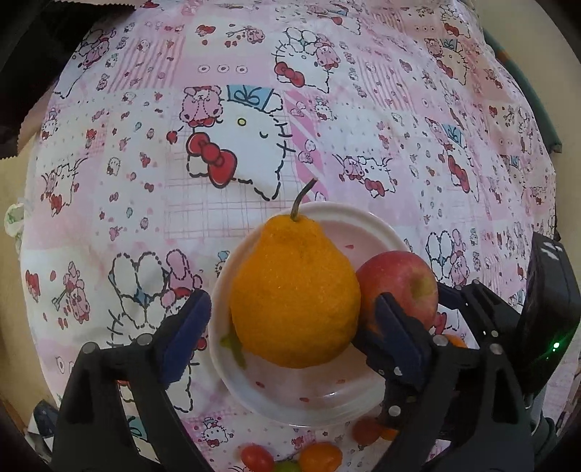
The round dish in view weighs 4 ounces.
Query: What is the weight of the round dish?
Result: The round dish weighs 4 ounces.
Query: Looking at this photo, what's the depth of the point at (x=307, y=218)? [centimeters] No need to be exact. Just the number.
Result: 13
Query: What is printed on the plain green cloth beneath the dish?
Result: The cloth is not plain green; it is a pale fabric printed with cartoon cat characters and small red motifs.
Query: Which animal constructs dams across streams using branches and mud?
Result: The beaver
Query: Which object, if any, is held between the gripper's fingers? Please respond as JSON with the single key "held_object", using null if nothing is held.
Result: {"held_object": null}
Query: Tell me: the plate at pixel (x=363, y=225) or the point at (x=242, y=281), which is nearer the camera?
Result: point at (x=242, y=281)
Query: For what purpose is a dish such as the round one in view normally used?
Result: It is normally used for holding or serving food.
